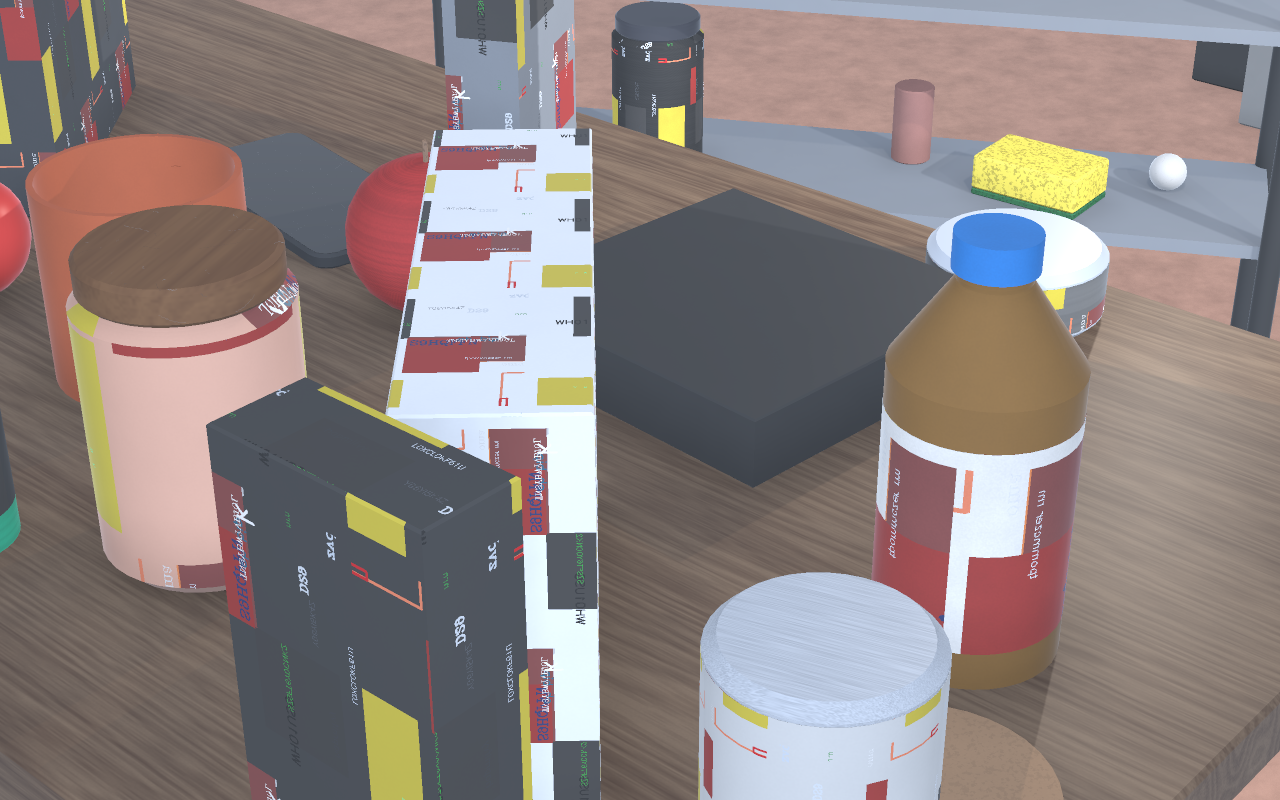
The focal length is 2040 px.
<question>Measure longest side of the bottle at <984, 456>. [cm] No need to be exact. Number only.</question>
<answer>17</answer>
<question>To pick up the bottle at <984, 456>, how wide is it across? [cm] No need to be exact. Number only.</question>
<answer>7</answer>
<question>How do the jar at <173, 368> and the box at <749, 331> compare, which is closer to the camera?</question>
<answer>jar</answer>
